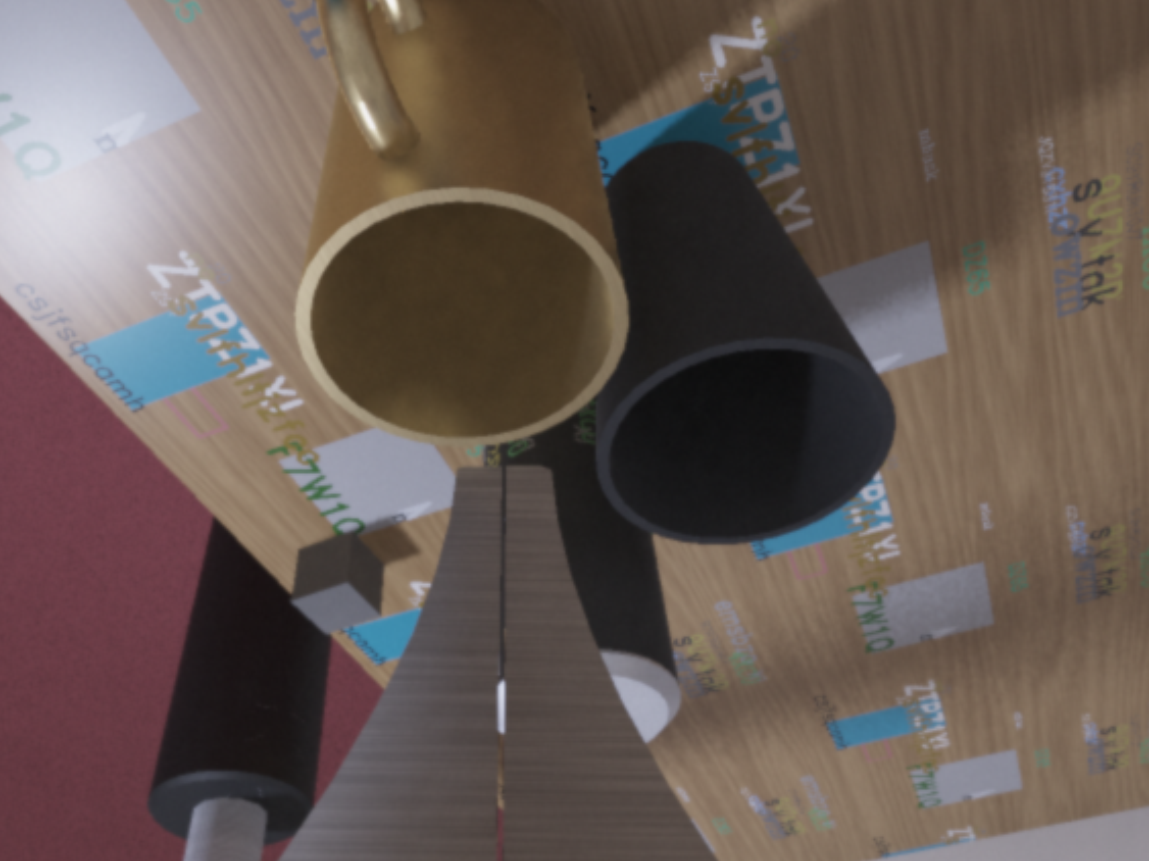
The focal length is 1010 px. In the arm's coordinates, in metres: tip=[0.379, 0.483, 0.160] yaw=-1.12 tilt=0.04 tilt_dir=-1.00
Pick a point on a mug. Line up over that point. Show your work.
Mug: at (454, 276)
Where the gripper would land: (484, 29)
Gap right in the picture ≈ -0.010 m
Gap up in the picture ≈ -0.053 m
Picture right, in the arm's axes = (cos(yaw), sin(yaw)) = (cos(-1.12), sin(-1.12)) = (0.436, -0.900)
Picture up, in the arm's axes = (-sin(yaw), cos(yaw)) = (0.900, 0.436)
Move = gap right × picture right + gap up × picture up = -0.010 × (0.436, -0.900) + (-0.053) × (0.900, 0.436) = (-0.052, -0.014) m
New position = tip + move = (0.379, 0.483) + (-0.052, -0.014) = (0.327, 0.469) m
Length of the move = √((-0.052)² + (-0.014)²) = 0.054 m
Already lined up (within 0.02 m)? 0.054 ≥ 0.02, so no
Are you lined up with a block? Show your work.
Block: at (337, 582)
Where the gripper would land: (484, 29)
Gap right in the picture ≈ -0.061 m
Gap up in the picture ≈ -0.219 m
Picture right, in the arm's axes = (cos(yaw), sin(yaw)) = (cos(-1.12), sin(-1.12)) = (0.436, -0.900)
Picture up, in the arm's axes = (-sin(yaw), cos(yaw)) = (0.900, 0.436)
Move = gap right × picture right + gap up × picture up = -0.061 × (0.436, -0.900) + (-0.219) × (0.900, 0.436) = (-0.224, -0.041) m
New position = tip + move = (0.379, 0.483) + (-0.224, -0.041) = (0.155, 0.442) m
Length of the move = √((-0.224)² + (-0.041)²) = 0.228 m
Lined up (within 0.02 m)? 0.228 ≥ 0.02, so no
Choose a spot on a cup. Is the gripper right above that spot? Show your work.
Cup: at (739, 409)
Where the gripper would land: (484, 29)
Gap right in the picture ≈ 0.073 m
Gap up in the picture ≈ -0.088 m
Picture right, in the arm's axes = (cos(yaw), sin(yaw)) = (cos(-1.12), sin(-1.12)) = (0.436, -0.900)
Picture up, in the arm's axes = (-sin(yaw), cos(yaw)) = (0.900, 0.436)
Move = gap right × picture right + gap up × picture up = 0.073 × (0.436, -0.900) + (-0.088) × (0.900, 0.436) = (-0.047, -0.104) m
New position = tip + move = (0.379, 0.483) + (-0.047, -0.104) = (0.332, 0.379) m
Length of the move = √((-0.047)² + (-0.104)²) = 0.114 m
Lined up (within 0.02 m)? 0.114 ≥ 0.02, so no
